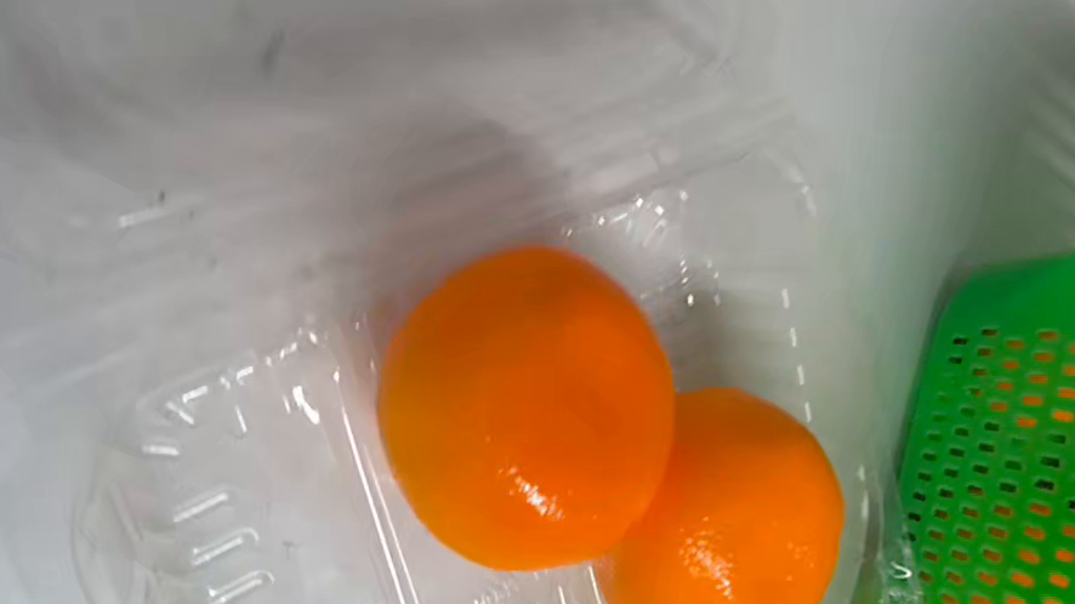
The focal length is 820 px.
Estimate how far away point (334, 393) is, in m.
0.224
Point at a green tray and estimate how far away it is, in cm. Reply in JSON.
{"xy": [1046, 360], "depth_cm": 27.7}
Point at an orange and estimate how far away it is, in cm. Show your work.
Pixel: (528, 370)
Endpoints: (381, 429), (671, 388)
Apparent size = √((671 − 381)² + (429 − 388)²) = 293 px
Actual size ≈ 6.9 cm
Distance from the camera = focal length × actual size / apparent size = 820 × 6.9 / 293 = 19.3 cm
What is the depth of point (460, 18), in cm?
23.3
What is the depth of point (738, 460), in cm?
21.7
